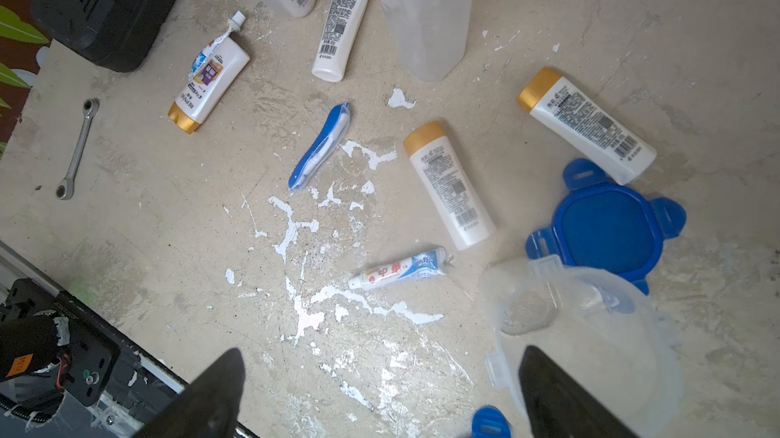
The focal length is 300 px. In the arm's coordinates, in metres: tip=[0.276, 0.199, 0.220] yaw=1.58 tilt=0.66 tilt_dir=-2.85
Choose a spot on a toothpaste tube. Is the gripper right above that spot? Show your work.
Toothpaste tube: at (423, 266)
Going straight down, the gripper lands at: (425, 286)
Gap right in the picture ≈ 0.000 m
Gap up in the picture ≈ 0.019 m
Picture right, in the arm's axes = (cos(yaw), sin(yaw)) = (cos(1.58), sin(1.58)) = (-0.009, 1.000)
Picture up, in the arm's axes = (-sin(yaw), cos(yaw)) = (-1.000, -0.009)
Move = gap right × picture right + gap up × picture up = 0.000 × (-0.009, 1.000) + 0.019 × (-1.000, -0.009) = (-0.019, 0.000) m
New position = tip + move = (0.276, 0.199) + (-0.019, 0.000) = (0.257, 0.199) m
Length of the move = √((-0.019)² + 0.000²) = 0.019 m
Lined up (within 0.02 m)? 0.019 < 0.02, so yes
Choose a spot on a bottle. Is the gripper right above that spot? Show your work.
Bottle: at (551, 99)
Going straight down, the gripper lands at: (425, 286)
Gap right in the picture ≈ 0.119 m
Gap up in the picture ≈ 0.162 m
Picture right, in the arm's axes = (cos(yaw), sin(yaw)) = (cos(1.58), sin(1.58)) = (-0.009, 1.000)
Picture up, in the arm's axes = (-sin(yaw), cos(yaw)) = (-1.000, -0.009)
Move = gap right × picture right + gap up × picture up = 0.119 × (-0.009, 1.000) + 0.162 × (-1.000, -0.009) = (-0.163, 0.118) m
New position = tip + move = (0.276, 0.199) + (-0.163, 0.118) = (0.113, 0.317) m
Length of the move = √((-0.163)² + 0.118²) = 0.201 m
Lined up (within 0.02 m)? 0.201 ≥ 0.02, so no
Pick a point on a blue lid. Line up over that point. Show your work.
Blue lid: at (609, 229)
Going straight down, the gripper lands at: (425, 286)
Gap right in the picture ≈ 0.165 m
Gap up in the picture ≈ 0.051 m
Picture right, in the arm's axes = (cos(yaw), sin(yaw)) = (cos(1.58), sin(1.58)) = (-0.009, 1.000)
Picture up, in the arm's axes = (-sin(yaw), cos(yaw)) = (-1.000, -0.009)
Move = gap right × picture right + gap up × picture up = 0.165 × (-0.009, 1.000) + 0.051 × (-1.000, -0.009) = (-0.052, 0.165) m
New position = tip + move = (0.276, 0.199) + (-0.052, 0.165) = (0.224, 0.364) m
Length of the move = √((-0.052)² + 0.165²) = 0.173 m
Lined up to begin with (within 0.02 m)? 0.173 ≥ 0.02, so no
